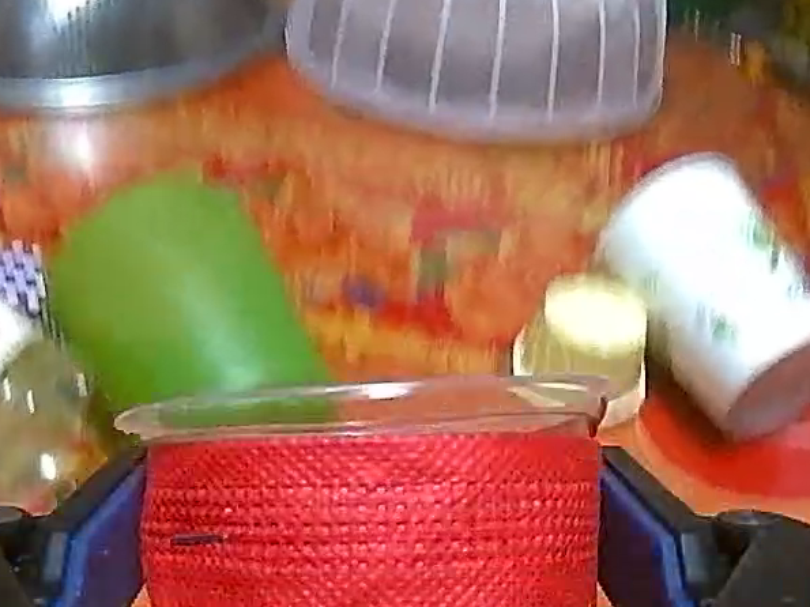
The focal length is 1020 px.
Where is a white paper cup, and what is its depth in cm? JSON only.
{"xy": [743, 336], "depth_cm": 31.7}
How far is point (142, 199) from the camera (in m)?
0.298
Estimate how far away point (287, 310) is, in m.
0.291
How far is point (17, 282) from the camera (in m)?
0.320
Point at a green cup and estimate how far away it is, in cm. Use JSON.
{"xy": [168, 293], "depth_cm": 28.0}
